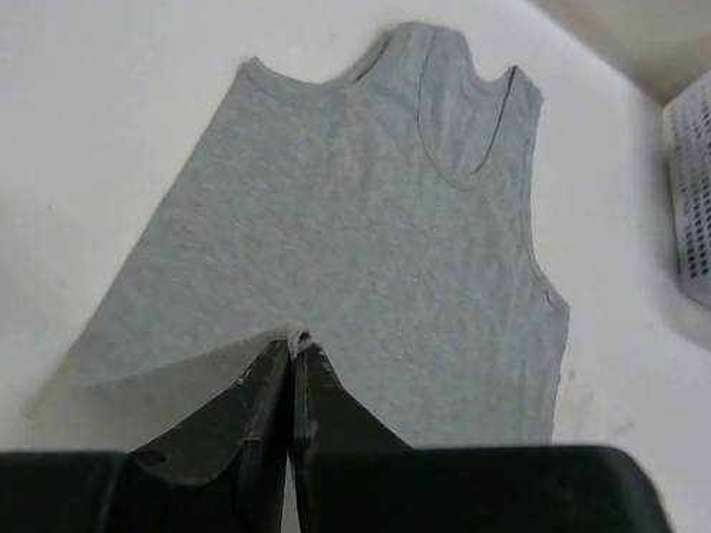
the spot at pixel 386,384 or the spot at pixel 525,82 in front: the spot at pixel 386,384
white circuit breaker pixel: not visible
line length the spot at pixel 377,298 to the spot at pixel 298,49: 19.0 cm
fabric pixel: 336,214
